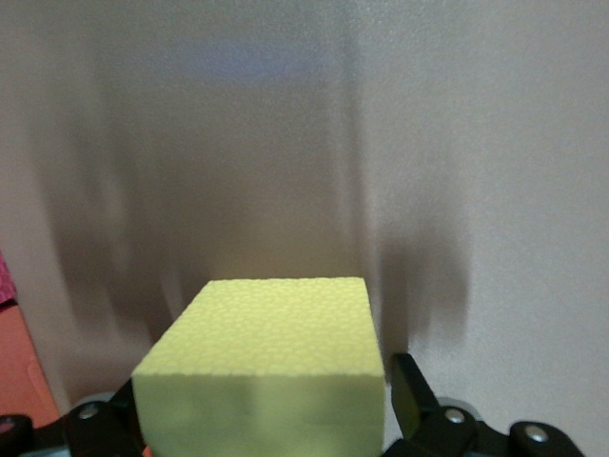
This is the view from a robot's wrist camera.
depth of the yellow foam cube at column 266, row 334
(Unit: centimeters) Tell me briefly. It's 10.3 centimeters away.
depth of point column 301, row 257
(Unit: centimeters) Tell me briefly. It's 13.6 centimeters away.
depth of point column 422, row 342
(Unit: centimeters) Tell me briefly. It's 14.2 centimeters away.
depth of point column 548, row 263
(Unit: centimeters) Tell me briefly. It's 13.1 centimeters away.
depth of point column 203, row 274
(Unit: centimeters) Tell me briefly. It's 14.1 centimeters away.
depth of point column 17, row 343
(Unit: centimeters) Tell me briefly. It's 14.8 centimeters away.
